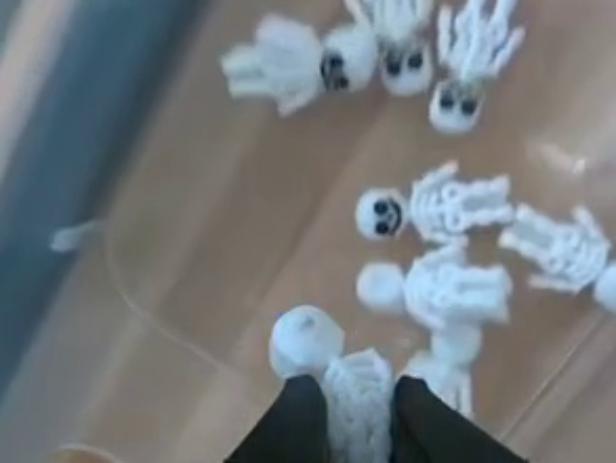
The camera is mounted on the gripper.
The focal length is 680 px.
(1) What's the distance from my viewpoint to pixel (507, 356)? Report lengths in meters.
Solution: 0.171 meters
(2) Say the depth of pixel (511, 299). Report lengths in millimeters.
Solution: 169 millimeters
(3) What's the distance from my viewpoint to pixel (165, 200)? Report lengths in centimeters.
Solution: 18.1 centimeters
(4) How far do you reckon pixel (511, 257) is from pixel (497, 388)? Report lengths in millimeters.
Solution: 35 millimeters
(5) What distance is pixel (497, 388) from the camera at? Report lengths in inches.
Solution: 6.8 inches
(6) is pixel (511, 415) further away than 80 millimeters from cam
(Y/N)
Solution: Y
